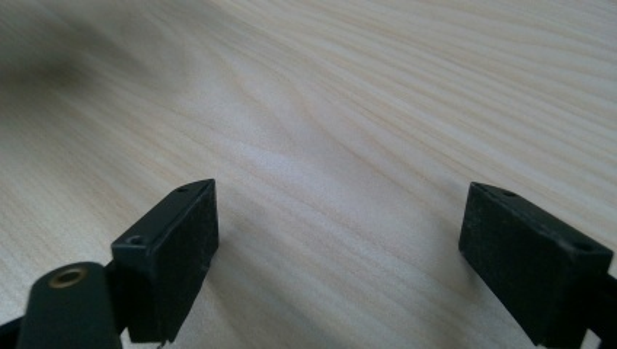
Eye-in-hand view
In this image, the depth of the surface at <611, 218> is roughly 4in.
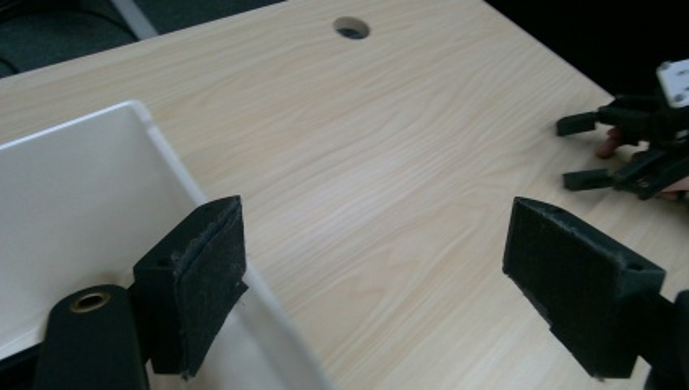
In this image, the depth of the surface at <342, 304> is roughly 11in.
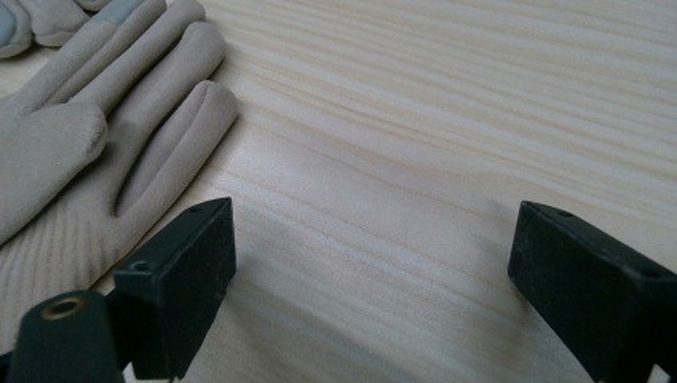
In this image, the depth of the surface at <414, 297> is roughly 4in.
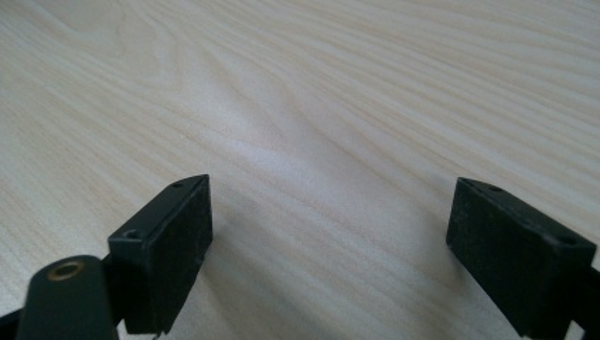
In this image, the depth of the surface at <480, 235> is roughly 3in.
